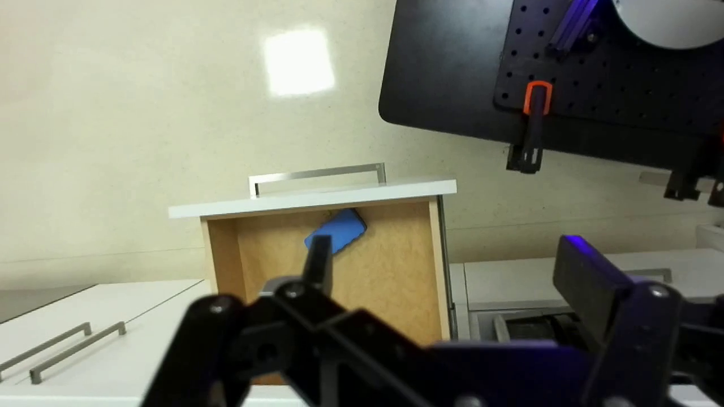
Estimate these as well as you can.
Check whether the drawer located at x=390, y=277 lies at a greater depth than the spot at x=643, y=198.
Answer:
No
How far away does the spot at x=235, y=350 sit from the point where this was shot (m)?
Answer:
Around 0.103 m.
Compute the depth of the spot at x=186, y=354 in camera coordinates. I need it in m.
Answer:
Around 0.090 m.
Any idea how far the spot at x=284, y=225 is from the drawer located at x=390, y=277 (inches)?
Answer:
They're about 8.4 in apart.
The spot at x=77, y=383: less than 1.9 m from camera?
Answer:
Yes
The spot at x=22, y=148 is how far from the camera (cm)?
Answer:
I'd estimate 152.7 cm.
